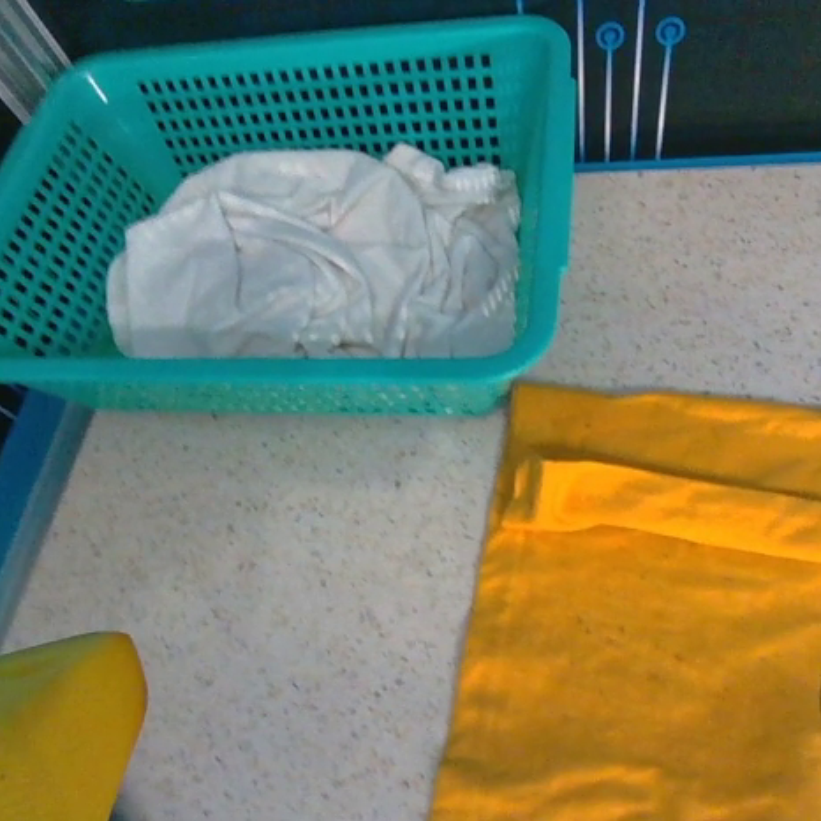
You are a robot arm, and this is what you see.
Report the depth value at the yellow cloth at pixel 686,550. Answer in centimeters. Just the number. 35.5
Hey, is the teal basket at pixel 474,92 within 100 centimetres of your fingertips right now? Answer yes or no. Yes
Does the yellow cloth at pixel 686,550 lie left or right of the jaws? right
